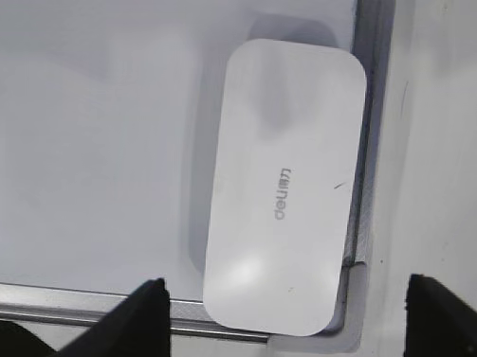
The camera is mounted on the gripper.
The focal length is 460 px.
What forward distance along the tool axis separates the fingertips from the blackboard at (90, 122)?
Looks like 136 mm.

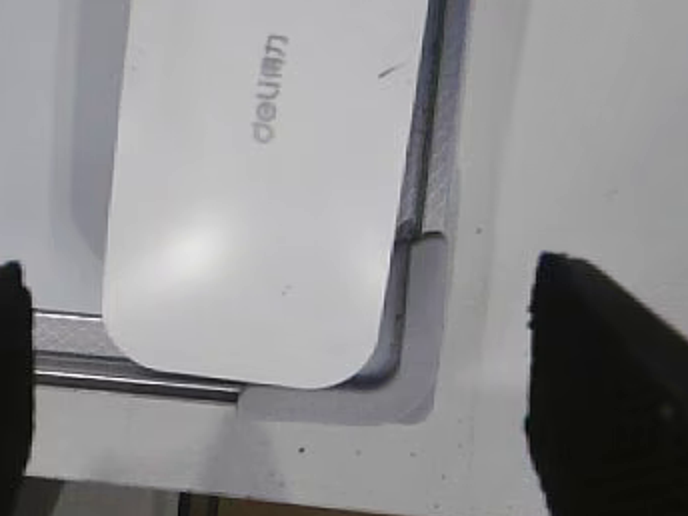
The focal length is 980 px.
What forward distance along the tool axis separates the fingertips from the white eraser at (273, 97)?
Looks like 90 mm.

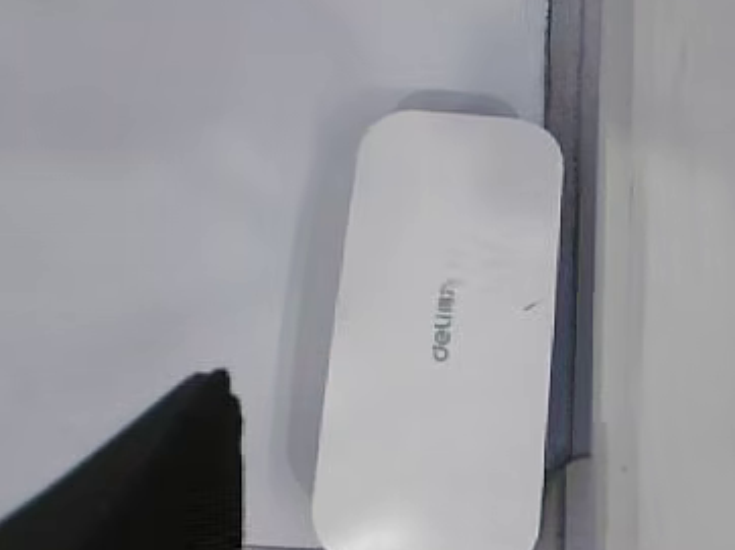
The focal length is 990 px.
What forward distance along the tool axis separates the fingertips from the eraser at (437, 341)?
Looks like 139 mm.

